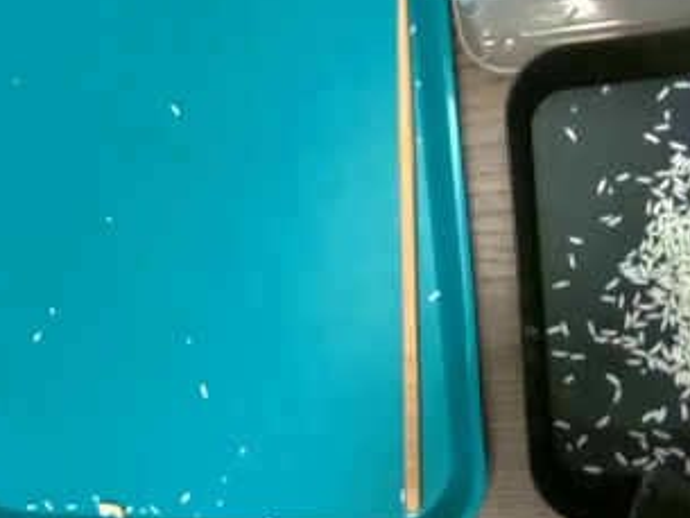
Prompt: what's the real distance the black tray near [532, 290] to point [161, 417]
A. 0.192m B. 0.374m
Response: A. 0.192m

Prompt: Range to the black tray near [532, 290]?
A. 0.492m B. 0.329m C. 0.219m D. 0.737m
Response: B. 0.329m

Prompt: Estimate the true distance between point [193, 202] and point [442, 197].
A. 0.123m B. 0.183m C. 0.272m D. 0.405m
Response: A. 0.123m

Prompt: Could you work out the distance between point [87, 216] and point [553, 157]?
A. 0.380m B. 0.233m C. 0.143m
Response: B. 0.233m

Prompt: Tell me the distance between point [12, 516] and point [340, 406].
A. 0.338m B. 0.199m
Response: B. 0.199m

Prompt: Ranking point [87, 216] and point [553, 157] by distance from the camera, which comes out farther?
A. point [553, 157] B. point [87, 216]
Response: B. point [87, 216]

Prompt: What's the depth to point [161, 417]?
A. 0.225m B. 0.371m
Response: B. 0.371m

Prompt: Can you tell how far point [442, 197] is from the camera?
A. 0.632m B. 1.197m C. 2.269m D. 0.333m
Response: D. 0.333m

